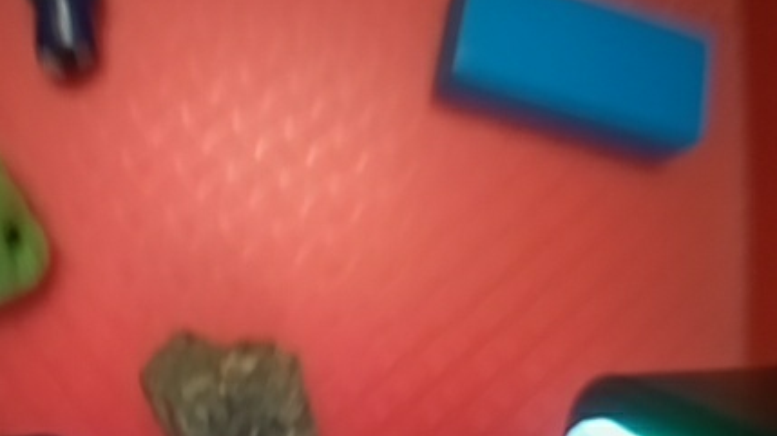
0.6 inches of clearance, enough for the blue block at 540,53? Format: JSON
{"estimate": false}
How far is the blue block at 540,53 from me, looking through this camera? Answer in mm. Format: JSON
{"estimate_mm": 125}
